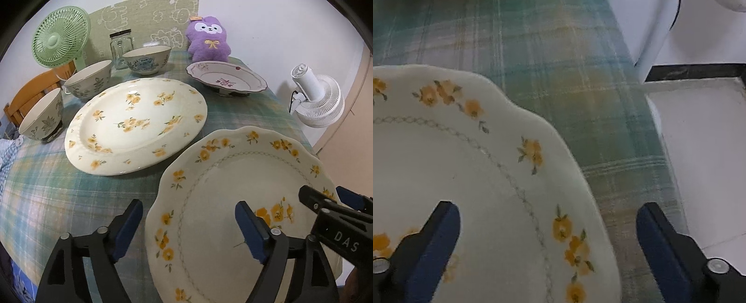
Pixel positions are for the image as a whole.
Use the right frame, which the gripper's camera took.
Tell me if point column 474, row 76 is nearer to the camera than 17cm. yes
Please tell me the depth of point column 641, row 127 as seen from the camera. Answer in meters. 0.164m.
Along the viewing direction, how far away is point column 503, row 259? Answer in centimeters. That's 12.3cm.
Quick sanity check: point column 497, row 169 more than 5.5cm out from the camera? yes
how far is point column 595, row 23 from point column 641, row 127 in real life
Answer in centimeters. Straight line: 9.0cm.
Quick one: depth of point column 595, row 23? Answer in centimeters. Maybe 19.9cm.
